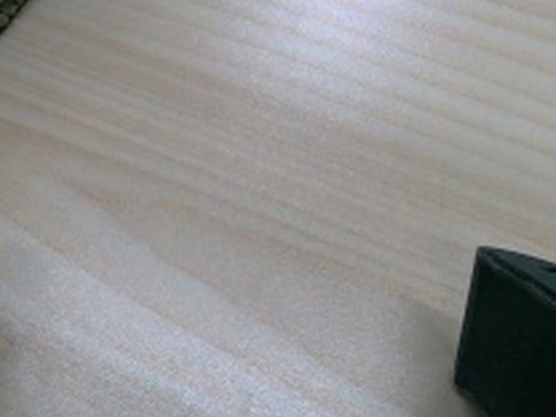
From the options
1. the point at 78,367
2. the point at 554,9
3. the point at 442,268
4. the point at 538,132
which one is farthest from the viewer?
the point at 554,9

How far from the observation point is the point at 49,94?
0.401 feet

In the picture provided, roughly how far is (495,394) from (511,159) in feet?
0.208

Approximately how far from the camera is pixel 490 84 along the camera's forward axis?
145 mm

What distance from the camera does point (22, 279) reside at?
100 mm

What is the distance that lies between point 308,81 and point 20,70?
6.5 centimetres

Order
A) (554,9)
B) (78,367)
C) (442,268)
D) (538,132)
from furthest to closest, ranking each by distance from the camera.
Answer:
1. (554,9)
2. (538,132)
3. (442,268)
4. (78,367)

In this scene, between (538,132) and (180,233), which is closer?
(180,233)

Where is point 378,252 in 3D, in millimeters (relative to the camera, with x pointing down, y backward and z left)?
(9, -117, -19)

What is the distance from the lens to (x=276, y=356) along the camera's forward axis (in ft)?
0.338

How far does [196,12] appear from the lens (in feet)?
0.466

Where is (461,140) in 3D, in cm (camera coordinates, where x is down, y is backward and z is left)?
(-1.4, -13.5, -3.8)

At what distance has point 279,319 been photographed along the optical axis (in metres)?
0.106

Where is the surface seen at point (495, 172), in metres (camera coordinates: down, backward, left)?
(-0.007, -0.132, -0.044)

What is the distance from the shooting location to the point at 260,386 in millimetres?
100

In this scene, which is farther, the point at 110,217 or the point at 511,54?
the point at 511,54

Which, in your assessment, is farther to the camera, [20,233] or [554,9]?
[554,9]

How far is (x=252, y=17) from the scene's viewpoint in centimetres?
14.4

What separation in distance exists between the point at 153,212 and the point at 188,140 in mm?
19

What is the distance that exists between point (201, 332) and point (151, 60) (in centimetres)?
6.6

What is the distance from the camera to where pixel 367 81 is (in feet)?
0.458

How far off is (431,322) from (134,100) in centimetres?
7.5

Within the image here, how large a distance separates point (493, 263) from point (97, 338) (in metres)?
0.063
